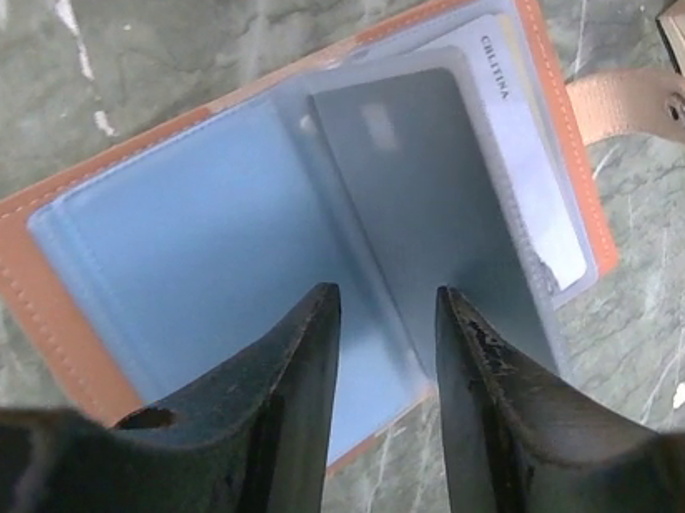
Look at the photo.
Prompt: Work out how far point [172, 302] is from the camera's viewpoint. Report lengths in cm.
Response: 15.6 cm

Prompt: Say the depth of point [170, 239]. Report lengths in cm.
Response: 15.4 cm

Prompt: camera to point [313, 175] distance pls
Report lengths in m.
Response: 0.162 m

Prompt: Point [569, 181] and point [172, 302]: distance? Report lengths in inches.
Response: 4.8 in

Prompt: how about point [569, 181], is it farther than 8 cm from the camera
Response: yep

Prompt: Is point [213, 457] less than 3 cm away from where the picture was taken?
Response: nope

